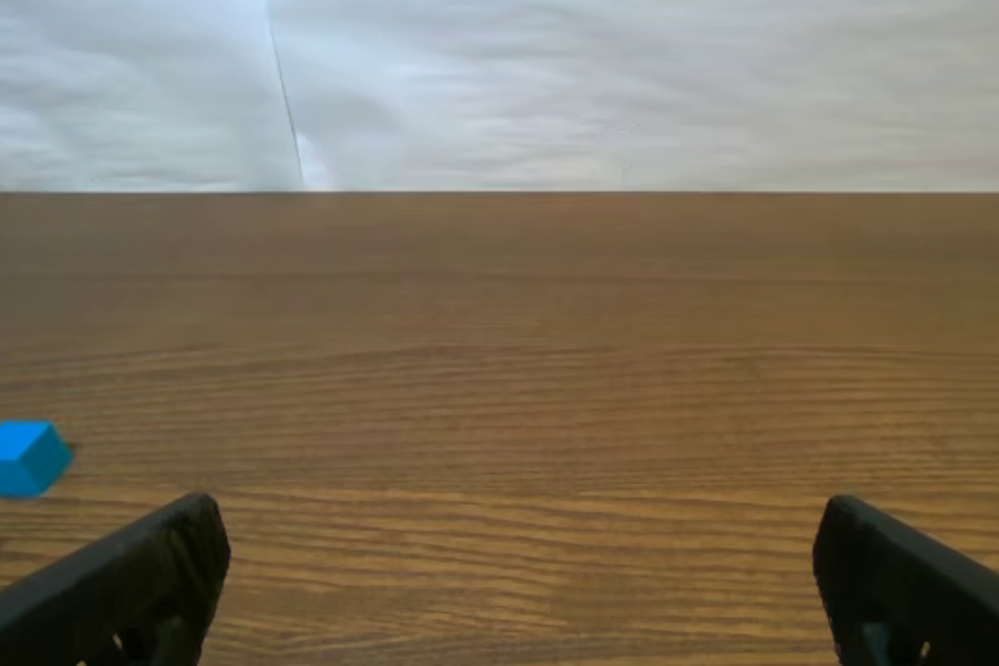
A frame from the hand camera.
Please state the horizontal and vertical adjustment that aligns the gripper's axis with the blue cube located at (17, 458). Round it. left by 24 cm and down by 12 cm
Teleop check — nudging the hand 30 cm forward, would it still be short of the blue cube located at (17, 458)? no
